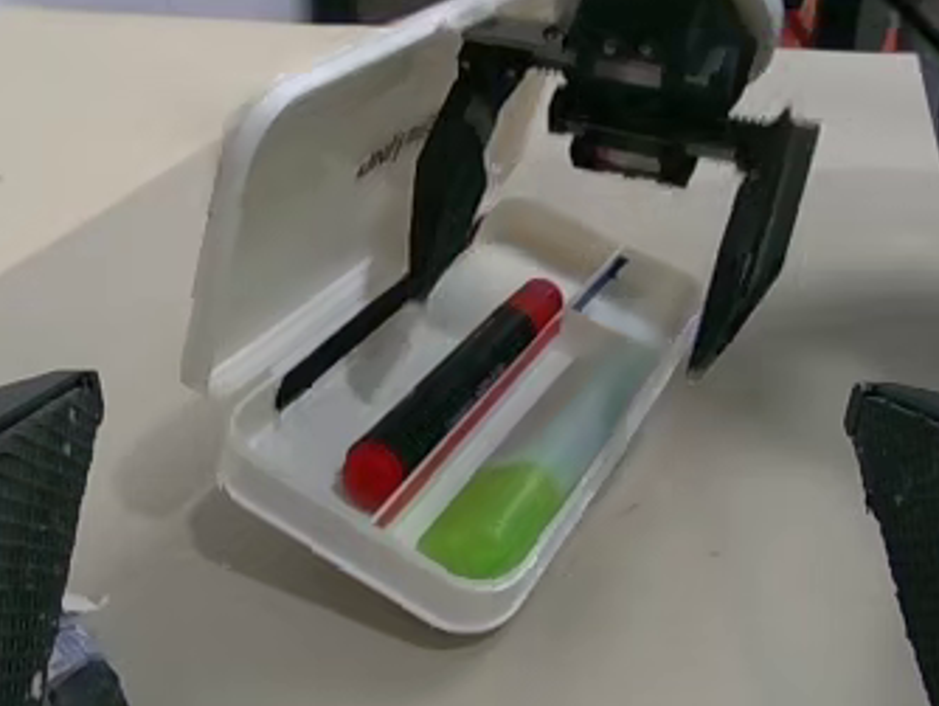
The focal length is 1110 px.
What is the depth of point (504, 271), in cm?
39.7
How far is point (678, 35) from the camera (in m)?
0.277
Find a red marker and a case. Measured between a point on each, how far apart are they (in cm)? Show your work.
Red marker: at (380, 462), depth ≈ 27.9 cm
Case: at (305, 237), depth ≈ 29.0 cm
Difference in the image plane ≈ 6.1 cm
Depth difference = 29.0 - 27.9 = 1.1 cm
Straight-line distance = sqrt(difference in the image plane^2 + depth difference^2) = sqrt(6.1^2 + 1.1^2) = 6.2 cm
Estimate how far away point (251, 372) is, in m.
0.289
